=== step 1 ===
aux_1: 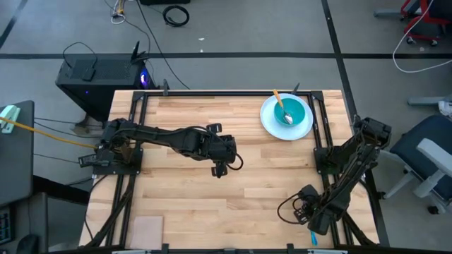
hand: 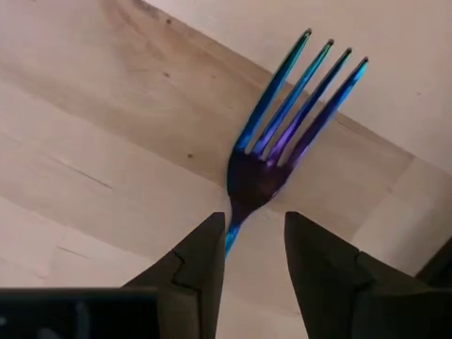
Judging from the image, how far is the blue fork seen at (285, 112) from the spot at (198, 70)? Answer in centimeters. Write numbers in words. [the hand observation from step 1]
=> three centimetres
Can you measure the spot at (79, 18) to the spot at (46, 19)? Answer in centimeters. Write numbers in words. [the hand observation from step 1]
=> one centimetre
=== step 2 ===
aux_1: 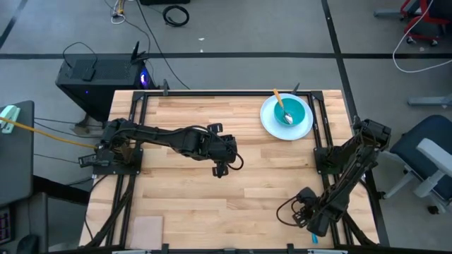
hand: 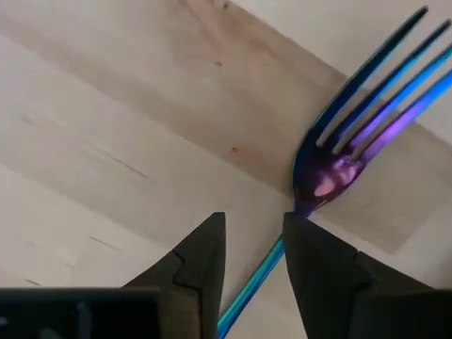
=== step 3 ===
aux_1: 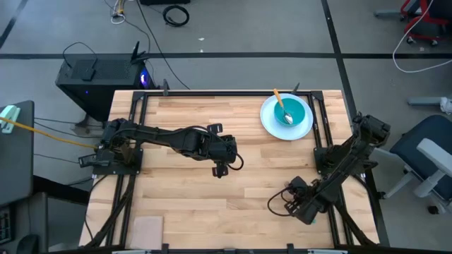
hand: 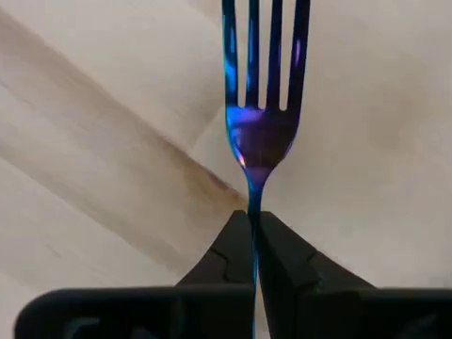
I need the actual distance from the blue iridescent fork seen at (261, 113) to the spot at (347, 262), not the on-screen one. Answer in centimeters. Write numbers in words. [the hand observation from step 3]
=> eight centimetres
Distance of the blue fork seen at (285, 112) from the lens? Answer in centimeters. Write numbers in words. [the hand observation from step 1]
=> ten centimetres
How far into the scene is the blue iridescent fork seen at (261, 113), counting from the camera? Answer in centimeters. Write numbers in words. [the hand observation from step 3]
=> ten centimetres
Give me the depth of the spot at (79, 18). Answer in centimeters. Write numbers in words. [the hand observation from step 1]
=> nine centimetres
